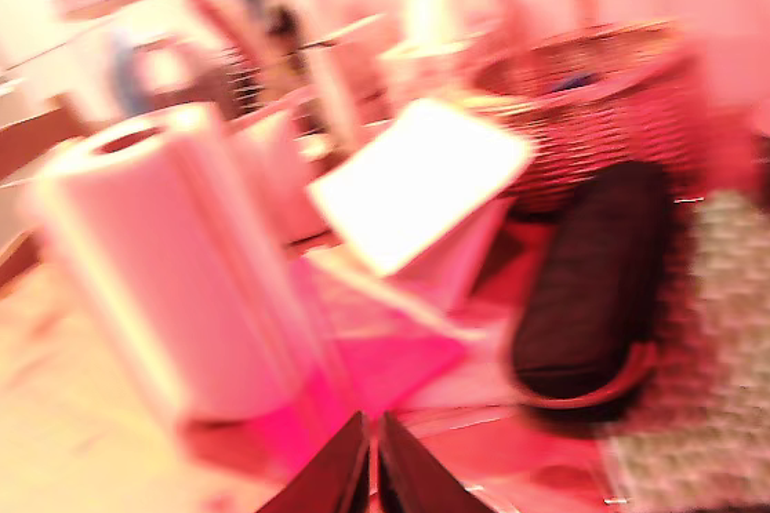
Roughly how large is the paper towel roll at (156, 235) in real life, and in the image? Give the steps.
Real span: about 22.2 cm
Opposite edges: (108, 130), (240, 419)
Apparent span = sqrt((240 - 108)^2 + (419 - 130)^2) = 318 px
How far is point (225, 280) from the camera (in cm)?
40.4
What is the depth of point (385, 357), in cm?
47.6
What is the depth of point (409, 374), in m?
0.454
